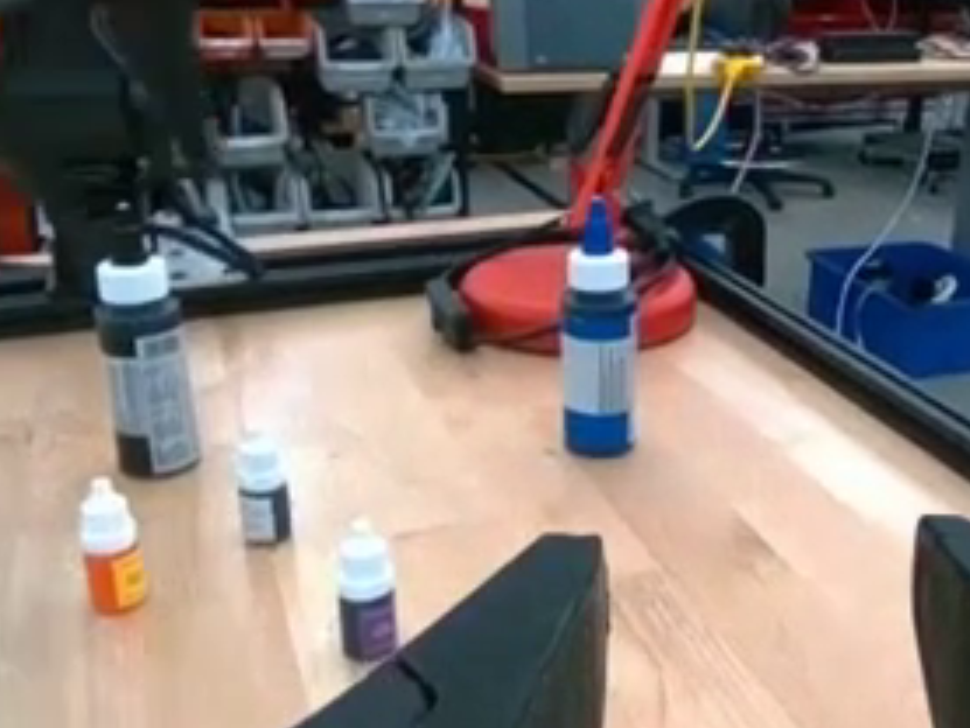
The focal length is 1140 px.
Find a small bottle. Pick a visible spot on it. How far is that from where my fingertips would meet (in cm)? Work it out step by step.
Where the fingertips would meet: at (763, 557), depth ≈ 10.9 cm
Small bottle: at (106, 519), depth ≈ 40.0 cm
Ahead = object depth - fingertip depth = 40.0 - 10.9 = 29.1 cm
Right of the fingertips ≈ -20.4 cm
Down from the fingertips ≈ 3.7 cm
Distance = sqrt(ahead^2 + right^2 + down^2) = sqrt(29.1^2 + (-20.4)^2 + 3.7^2) = 35.7 cm
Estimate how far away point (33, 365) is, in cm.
62.6
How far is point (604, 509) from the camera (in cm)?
48.7
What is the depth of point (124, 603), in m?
0.408
